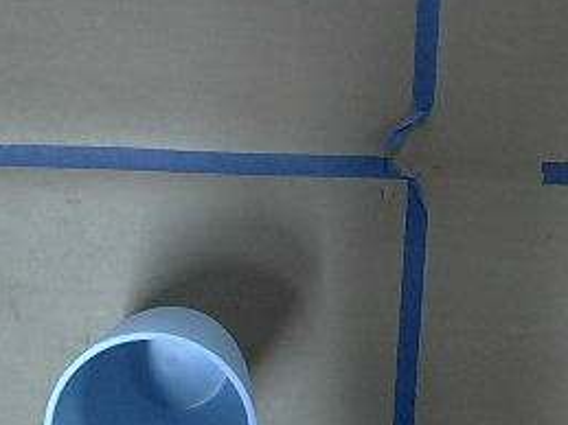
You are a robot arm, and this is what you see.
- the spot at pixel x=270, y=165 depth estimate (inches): 18.2
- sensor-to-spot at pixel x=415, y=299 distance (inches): 18.5
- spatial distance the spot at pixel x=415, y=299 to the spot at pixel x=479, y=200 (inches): 2.1
